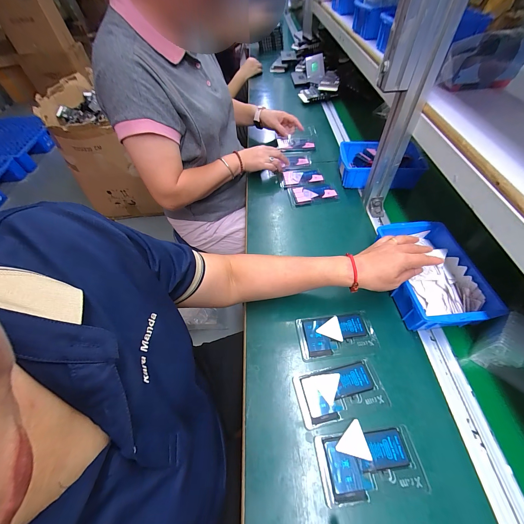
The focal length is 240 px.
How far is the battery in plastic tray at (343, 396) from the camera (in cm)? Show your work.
Edge pixels: (298, 404), (377, 378)
Physical size ≈ 12.6 cm
Size in the image = √((377 - 298)² + (404 - 378)²) = 83 px
Depth = focal length · physical size / size in the image = 240 · 12.6 / 83 = 36.4 cm
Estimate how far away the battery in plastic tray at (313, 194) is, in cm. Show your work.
Edge pixels: (290, 197), (335, 190)
Physical size ≈ 11.8 cm
Size in the image = √((335 - 290)² + (197 - 190)²) = 46 px
Depth = focal length · physical size / size in the image = 240 · 11.8 / 46 = 61.6 cm
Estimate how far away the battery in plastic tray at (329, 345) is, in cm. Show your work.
Edge pixels: (299, 341), (374, 330)
Physical size ≈ 13.0 cm
Size in the image = √((374 - 299)² + (341 - 330)²) = 76 px
Depth = focal length · physical size / size in the image = 240 · 13.0 / 76 = 41.1 cm
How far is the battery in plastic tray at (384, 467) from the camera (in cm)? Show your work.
Edge pixels: (320, 475), (419, 460)
Physical size ≈ 13.1 cm
Size in the image = √((419 - 320)² + (475 - 460)²) = 100 px
Depth = focal length · physical size / size in the image = 240 · 13.1 / 100 = 31.4 cm
